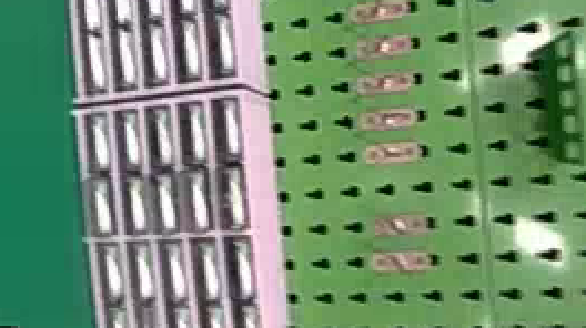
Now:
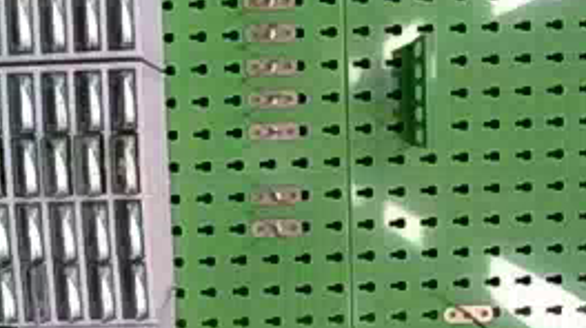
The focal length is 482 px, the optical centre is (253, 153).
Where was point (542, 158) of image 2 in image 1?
out of view
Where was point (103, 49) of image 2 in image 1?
[204, 79]
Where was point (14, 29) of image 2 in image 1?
[118, 66]
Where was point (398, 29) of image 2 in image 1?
[535, 27]
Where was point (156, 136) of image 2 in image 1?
[263, 166]
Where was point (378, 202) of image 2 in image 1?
[522, 230]
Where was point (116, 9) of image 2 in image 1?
[216, 37]
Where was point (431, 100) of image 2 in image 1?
[584, 107]
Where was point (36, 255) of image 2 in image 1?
[147, 295]
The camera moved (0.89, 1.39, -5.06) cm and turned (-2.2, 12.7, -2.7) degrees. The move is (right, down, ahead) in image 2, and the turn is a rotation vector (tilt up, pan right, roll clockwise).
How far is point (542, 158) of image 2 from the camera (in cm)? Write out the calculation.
Match in image 1: out of view, so can't triangulate
Estimated depth ≈ 74.0 cm
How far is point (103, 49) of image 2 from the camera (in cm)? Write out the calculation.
Match in image 1: (204, 79)
Lens distortion: small
Without the rotation = (204, 79) rotated by (2.2, -12.7, 2.7) degrees = (95, 51)
Disparity in x = 95 − 103 = -8 px, too small to triangulate
Estimated depth ≈ 58.9 cm
